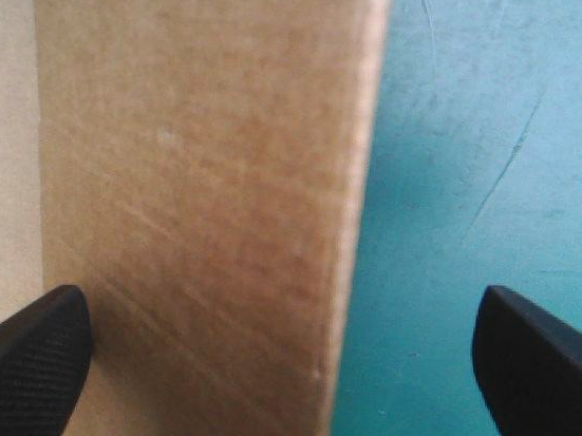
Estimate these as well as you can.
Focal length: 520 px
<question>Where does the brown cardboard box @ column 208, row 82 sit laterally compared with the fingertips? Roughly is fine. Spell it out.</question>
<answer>Left: twelve millimetres</answer>
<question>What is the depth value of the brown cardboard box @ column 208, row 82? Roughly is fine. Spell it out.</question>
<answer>Eighty-six millimetres</answer>
